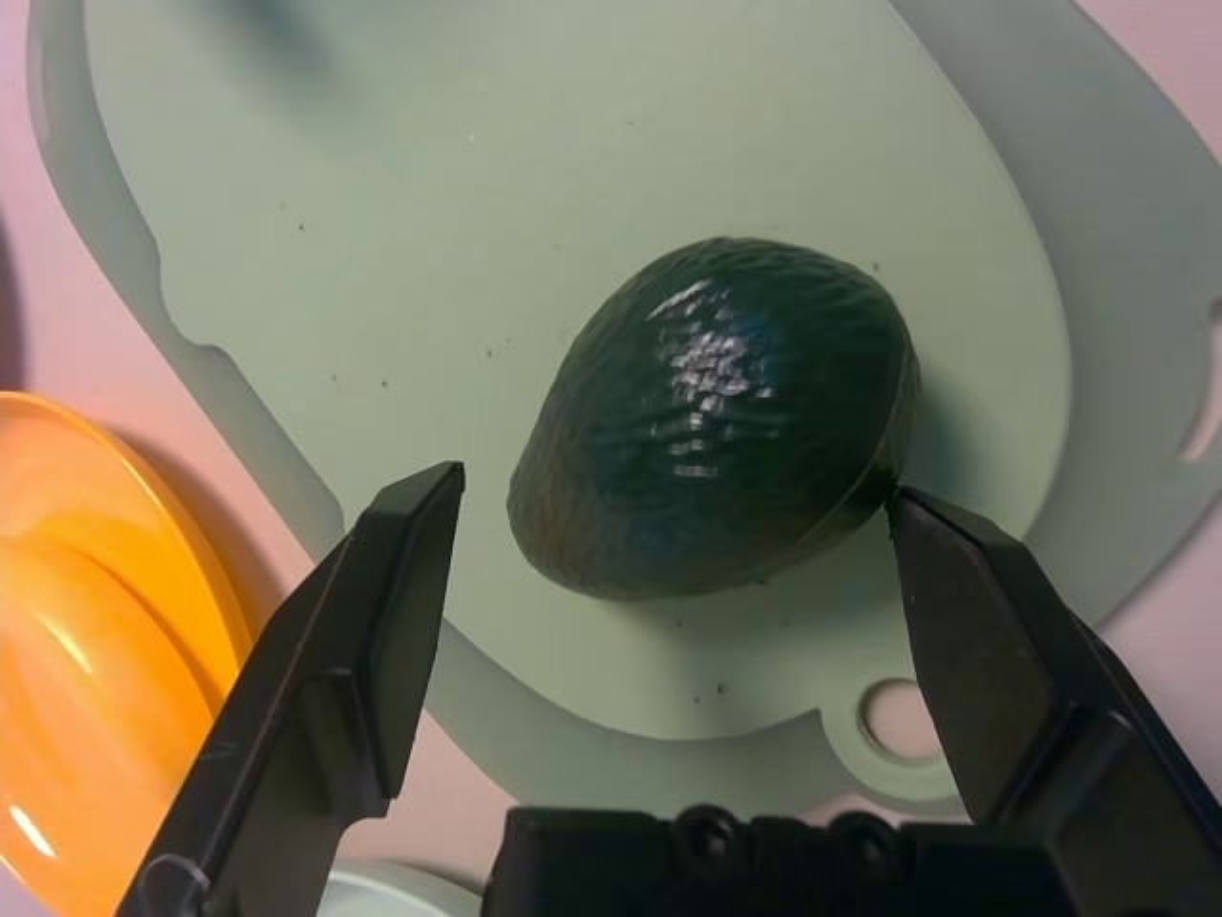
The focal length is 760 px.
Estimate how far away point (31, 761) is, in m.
0.305
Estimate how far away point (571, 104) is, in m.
0.183
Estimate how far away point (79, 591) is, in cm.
25.5
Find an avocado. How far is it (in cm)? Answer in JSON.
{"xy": [716, 409], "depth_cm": 12.0}
